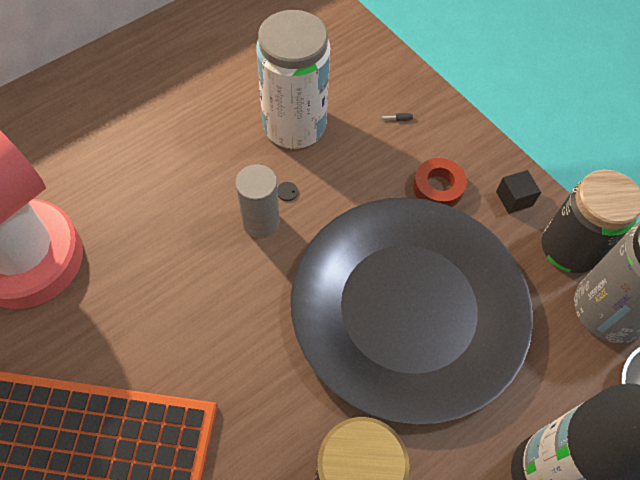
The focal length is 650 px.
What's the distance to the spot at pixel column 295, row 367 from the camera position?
It's roughly 66.8 cm from the lens.

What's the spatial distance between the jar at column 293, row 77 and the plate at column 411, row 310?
27.4 cm or so.

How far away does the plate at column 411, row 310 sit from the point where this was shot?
69.5 cm.

